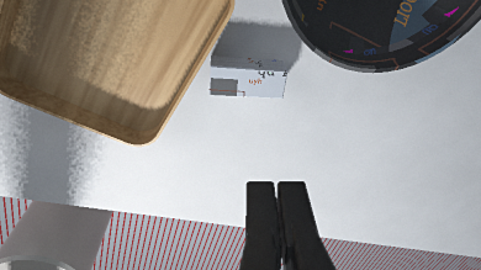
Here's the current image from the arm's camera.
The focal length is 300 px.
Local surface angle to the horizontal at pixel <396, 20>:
40 degrees
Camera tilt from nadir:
35 degrees
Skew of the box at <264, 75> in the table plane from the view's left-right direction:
5 degrees
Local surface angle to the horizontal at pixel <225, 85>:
0 degrees
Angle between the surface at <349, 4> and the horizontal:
33 degrees
